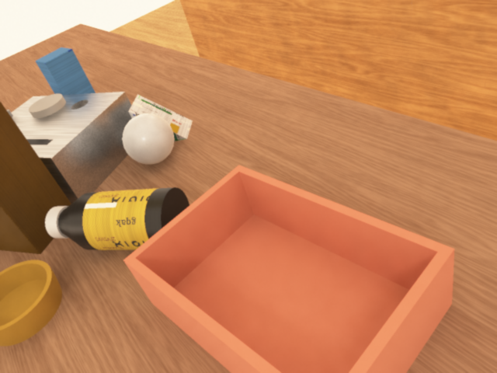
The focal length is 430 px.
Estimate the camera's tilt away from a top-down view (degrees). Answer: 53°
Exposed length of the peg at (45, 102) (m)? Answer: 0.01 metres
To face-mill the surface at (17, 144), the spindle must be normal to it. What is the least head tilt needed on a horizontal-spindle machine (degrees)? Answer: 0°
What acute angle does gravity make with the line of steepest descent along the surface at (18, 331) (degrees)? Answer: 9°
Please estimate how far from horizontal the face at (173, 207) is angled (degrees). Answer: 90°
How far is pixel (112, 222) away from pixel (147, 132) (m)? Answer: 0.13 metres
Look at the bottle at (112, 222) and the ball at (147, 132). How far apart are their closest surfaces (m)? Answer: 0.07 metres
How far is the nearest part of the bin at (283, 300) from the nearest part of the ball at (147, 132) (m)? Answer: 0.14 metres
